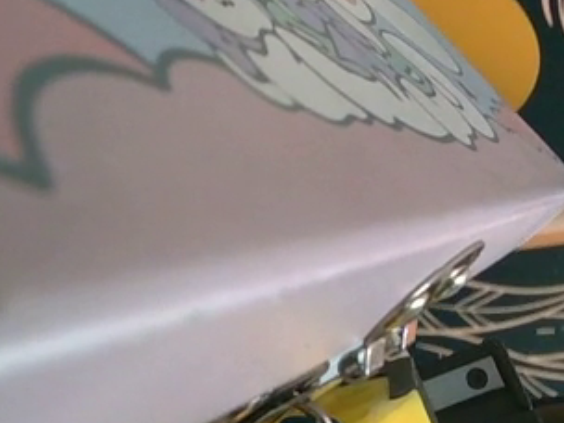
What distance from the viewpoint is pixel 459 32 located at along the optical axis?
71.0 centimetres

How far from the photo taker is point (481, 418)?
0.20 m

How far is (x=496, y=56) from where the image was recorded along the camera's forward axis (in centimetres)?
70.2

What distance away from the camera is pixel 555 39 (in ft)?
2.28

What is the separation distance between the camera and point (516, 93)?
69.6cm

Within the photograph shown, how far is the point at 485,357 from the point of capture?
0.21 metres

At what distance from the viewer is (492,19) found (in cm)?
70.6
